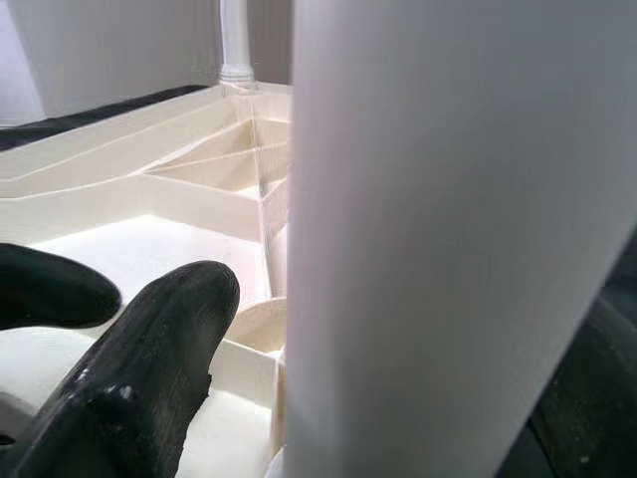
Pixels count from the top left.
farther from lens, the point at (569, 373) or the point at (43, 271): The point at (43, 271)
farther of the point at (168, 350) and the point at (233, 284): The point at (233, 284)
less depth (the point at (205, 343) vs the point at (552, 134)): The point at (552, 134)
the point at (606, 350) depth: 6 centimeters
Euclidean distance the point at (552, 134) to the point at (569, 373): 4 centimeters
